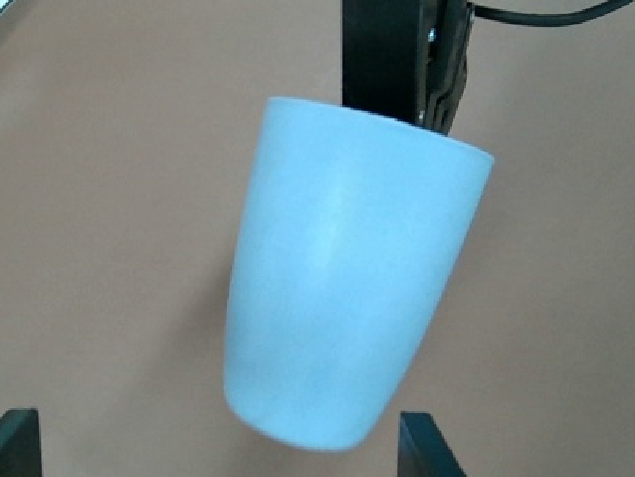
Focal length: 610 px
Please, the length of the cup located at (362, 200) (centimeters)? 13.5 cm
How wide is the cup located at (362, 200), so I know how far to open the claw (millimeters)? 85 mm
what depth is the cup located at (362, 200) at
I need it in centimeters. 22.9 cm
